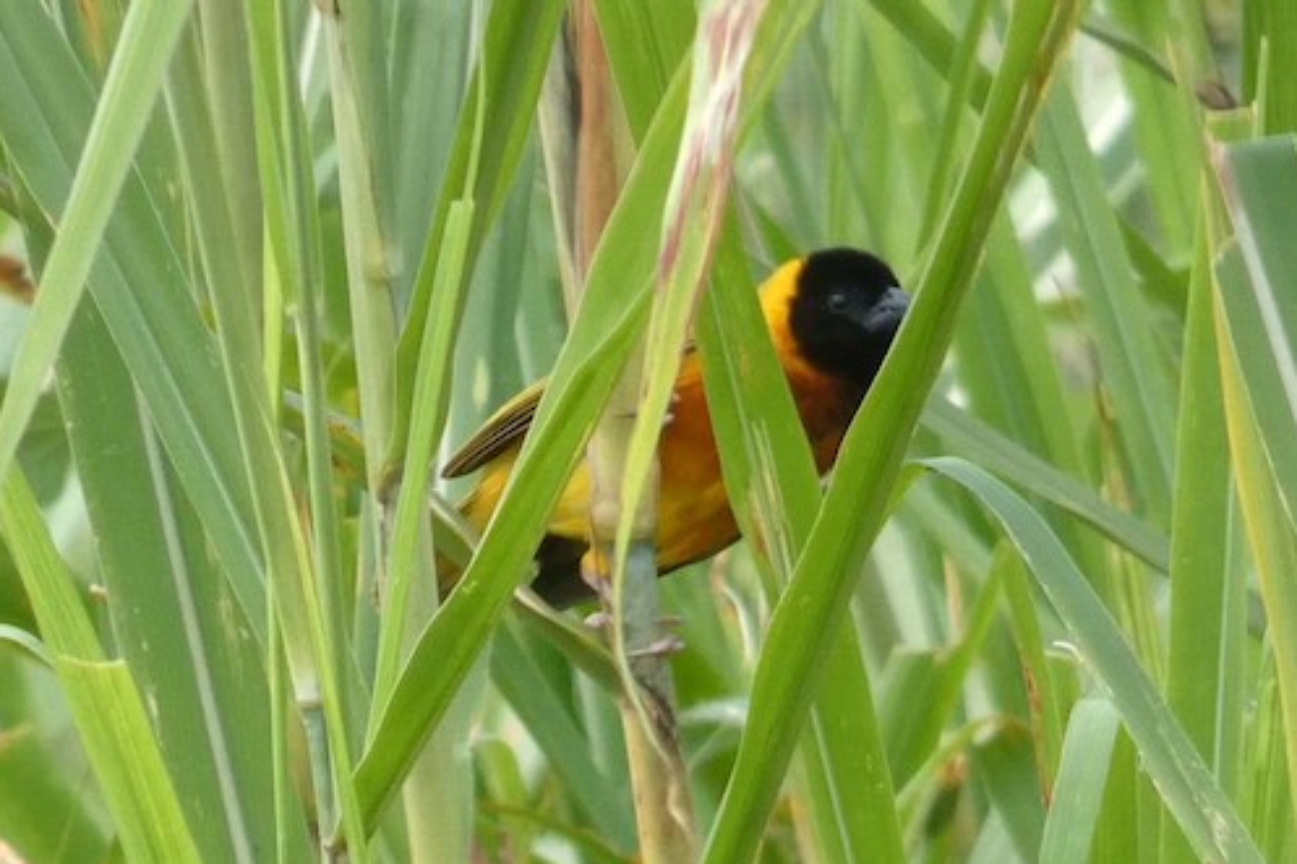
From where this photo was taken, how far away is the bird? Answer: 882 mm
how big is the bird lengthwise Answer: 140 mm
